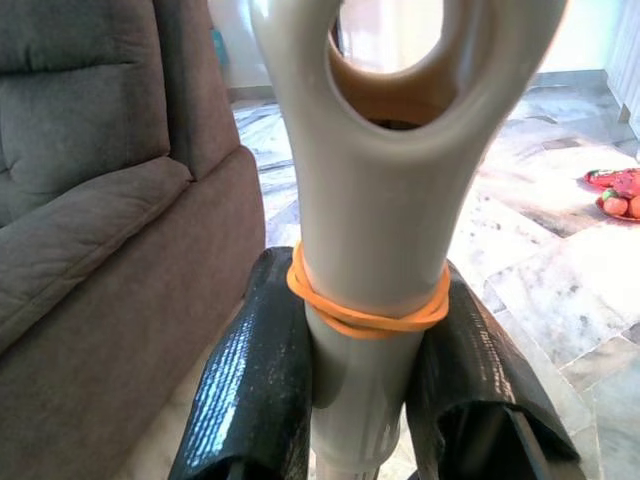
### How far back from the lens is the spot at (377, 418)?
8.1 centimetres.

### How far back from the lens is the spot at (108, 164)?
77.6 centimetres.

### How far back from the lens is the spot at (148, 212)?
74.3 centimetres.

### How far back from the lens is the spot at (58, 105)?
76.7 centimetres.

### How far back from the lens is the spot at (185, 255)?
81.0 centimetres.

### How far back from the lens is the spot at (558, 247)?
119.4 centimetres.

